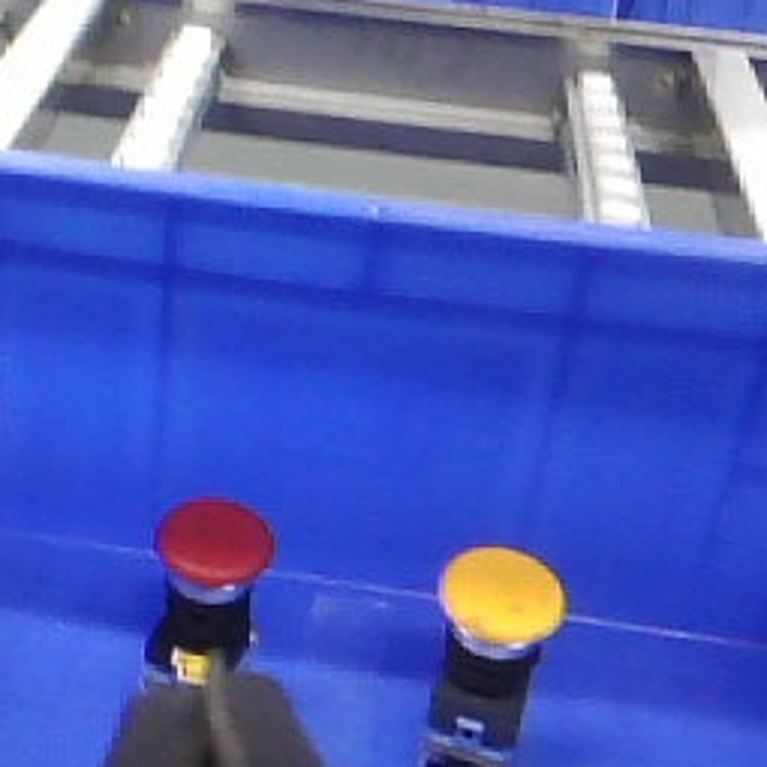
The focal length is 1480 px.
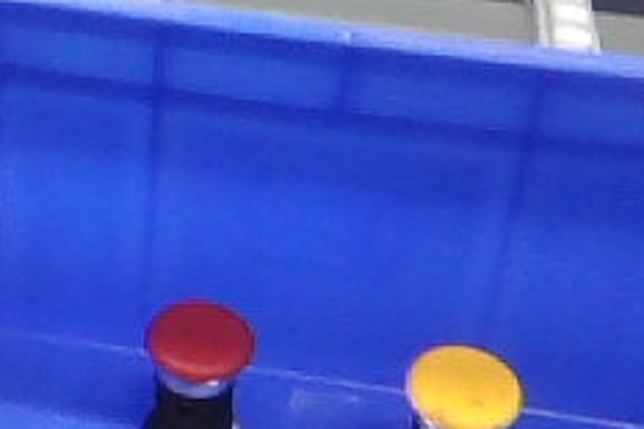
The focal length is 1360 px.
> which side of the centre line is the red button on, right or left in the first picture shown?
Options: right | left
left
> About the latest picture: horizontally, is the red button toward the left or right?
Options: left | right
left
